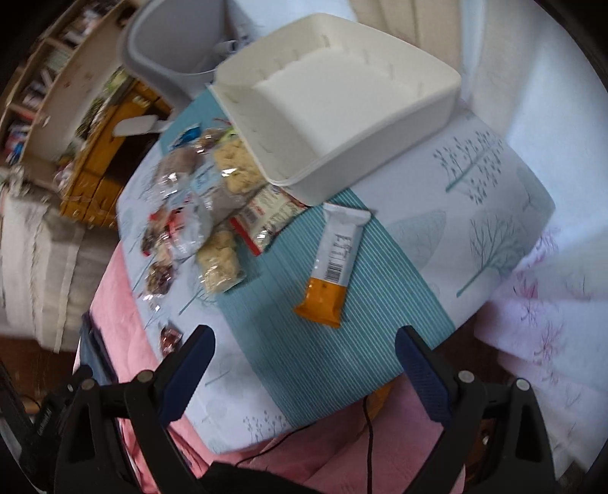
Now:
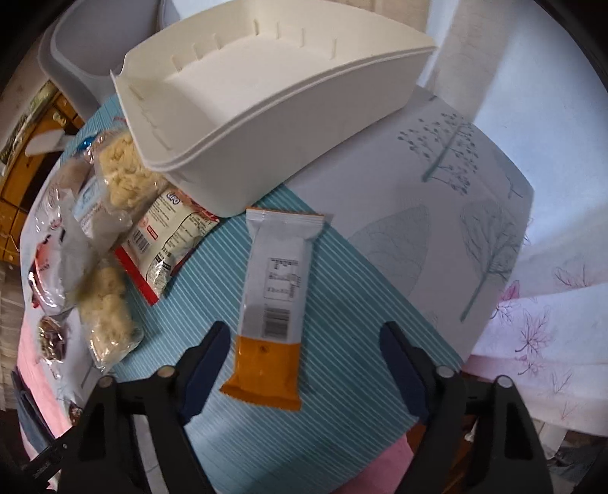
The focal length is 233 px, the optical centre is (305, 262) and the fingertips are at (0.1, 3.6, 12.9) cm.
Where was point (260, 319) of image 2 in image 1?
[325, 269]
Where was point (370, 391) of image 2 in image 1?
[385, 329]
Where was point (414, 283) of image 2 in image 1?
[425, 263]
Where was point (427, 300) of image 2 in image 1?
[433, 275]
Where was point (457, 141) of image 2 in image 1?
[484, 158]
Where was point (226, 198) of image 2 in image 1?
[312, 196]
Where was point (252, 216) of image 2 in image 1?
[327, 207]
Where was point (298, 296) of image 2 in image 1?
[348, 258]
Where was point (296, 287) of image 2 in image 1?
[348, 252]
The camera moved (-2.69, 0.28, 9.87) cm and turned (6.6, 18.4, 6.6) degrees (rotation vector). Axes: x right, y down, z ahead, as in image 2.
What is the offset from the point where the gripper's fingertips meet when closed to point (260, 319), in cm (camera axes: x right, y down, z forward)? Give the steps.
In image 1: (325, 269)
Lens distortion: too large to triangulate
Depth by eye ≈ 13.4 cm
Right of the camera ≈ -2.7 cm
Down from the camera ≈ 3.4 cm
From the fingertips = (right, down, depth) - fingertips = (-2.7, 3.4, 13.4) - (0.1, 3.6, 12.9) = (-2.8, -0.2, 0.5) cm
Would the fingertips close on that exact spot? maybe
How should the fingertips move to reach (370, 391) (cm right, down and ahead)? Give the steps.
In image 1: (385, 329)
Lens distortion: noticeable, but triangulation still works here
Without the rotation = (385, 329) rotated by (-6.6, -18.4, -6.6) degrees = (317, 349)
Parallax in x = 317 - 370 = -53 px
Pixels from centre = 317 - 305 = 12 px
Depth = (focal length · move right - pixels from centre · move ahead) / parallax = (233 · (-2.69) - 12 · 9.87) / (-53) = (-626.77 - 118.44) / (-53) = -745.21 / (-53) = 14.1 cm
Right of the camera ≈ 4.5 cm
Down from the camera ≈ 9.1 cm
From the fingertips = (right, down, depth) - fingertips = (4.5, 9.1, 14.1) - (0.1, 3.6, 12.9) = (4.4, 5.5, 1.2) cm
Would the fingertips close on that exact spot? no
